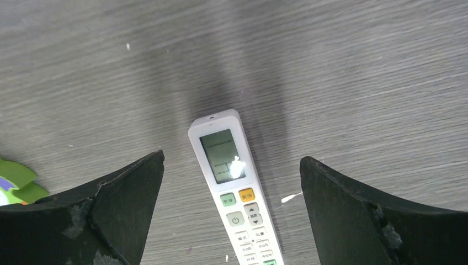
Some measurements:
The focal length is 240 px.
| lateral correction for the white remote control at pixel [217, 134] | left 0.9 centimetres |
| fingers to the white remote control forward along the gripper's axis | 1.8 centimetres |
